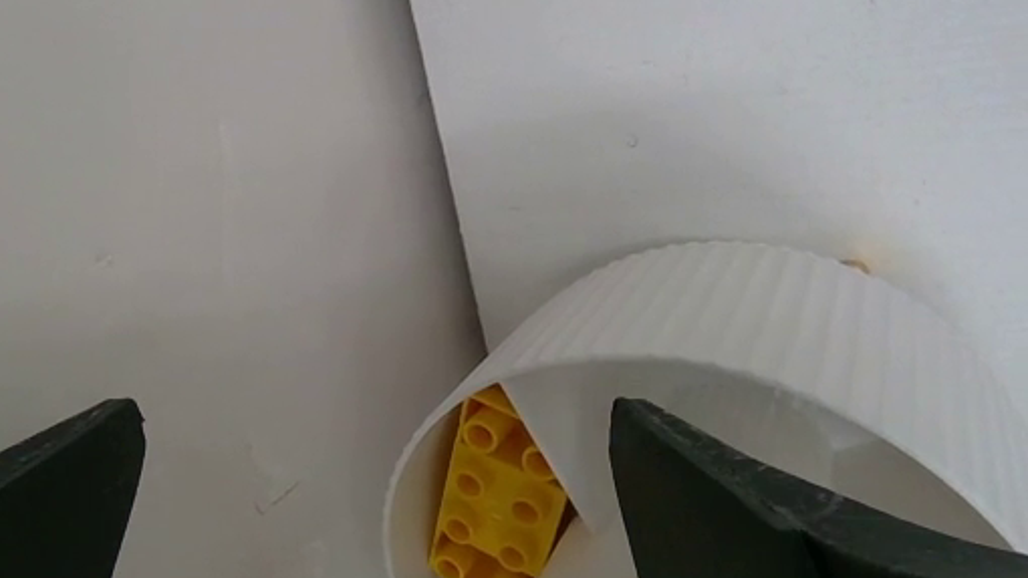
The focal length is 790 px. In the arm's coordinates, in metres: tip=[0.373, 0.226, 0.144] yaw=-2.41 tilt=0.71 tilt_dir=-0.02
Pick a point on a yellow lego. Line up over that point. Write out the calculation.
Yellow lego: at (504, 500)
Spot straight below the gripper: (589, 241)
Gap right in the picture ≈ 0.005 m (measured in the arm's xy plane; from this camera angle, the point appears left of the landing spot)
Gap up in the picture ≈ -0.053 m
Picture right, in the arm's axes = (cos(yaw), sin(yaw)) = (cos(-2.41), sin(-2.41)) = (-0.744, -0.668)
Picture up, in the arm's axes = (-sin(yaw), cos(yaw)) = (0.668, -0.744)
Move = gap right * picture right + gap up * picture up = 0.005 * (-0.744, -0.668) + (-0.053) * (0.668, -0.744) = (-0.039, 0.036) m
Target = tip + move = (0.373, 0.226) + (-0.039, 0.036) = (0.334, 0.262) m
Distance to move = sqrt((-0.039)^2 + 0.036^2) = 0.053 m
Lined up to begin with (within 0.02 m)? 0.053 >= 0.02, so no
